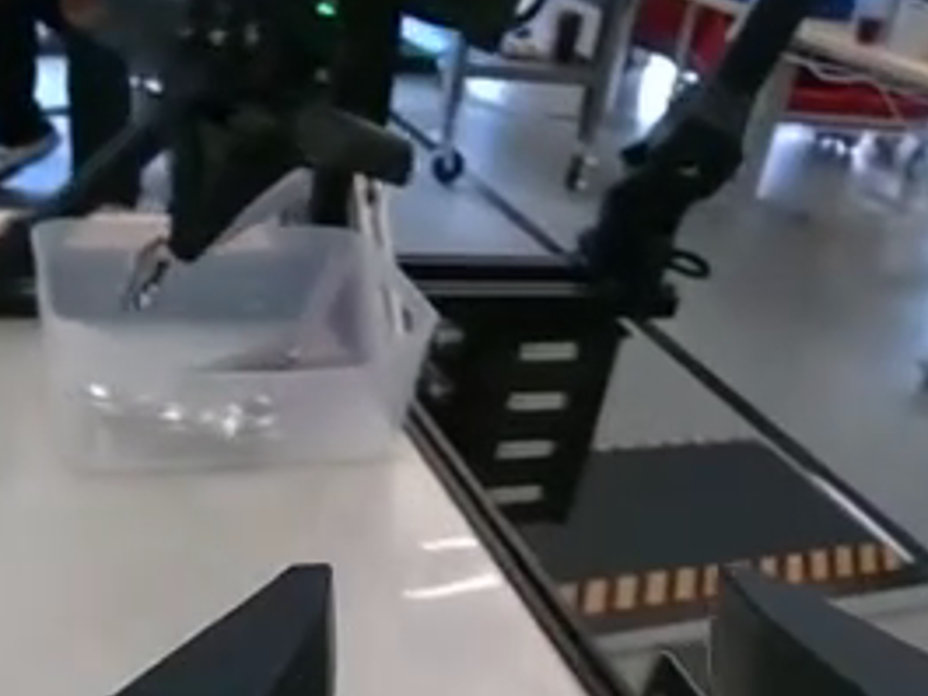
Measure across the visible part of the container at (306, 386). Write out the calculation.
True size: about 20.1 cm
Edge pixels: (44, 345), (432, 331)
Apparent size = sqrt((432 - 44)^2 + (345 - 331)^2) = 388 px
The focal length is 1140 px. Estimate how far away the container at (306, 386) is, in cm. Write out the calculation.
Distance from the camera = focal length * true size / apparent size = 1140 * 20.1 / 388 = 59.1 cm
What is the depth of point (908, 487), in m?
2.382
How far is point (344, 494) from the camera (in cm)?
59.1
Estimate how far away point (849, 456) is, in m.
2.457
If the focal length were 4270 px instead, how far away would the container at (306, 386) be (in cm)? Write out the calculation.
Distance from the camera = focal length * true size / apparent size = 4270 * 20.1 / 388 = 221.2 cm
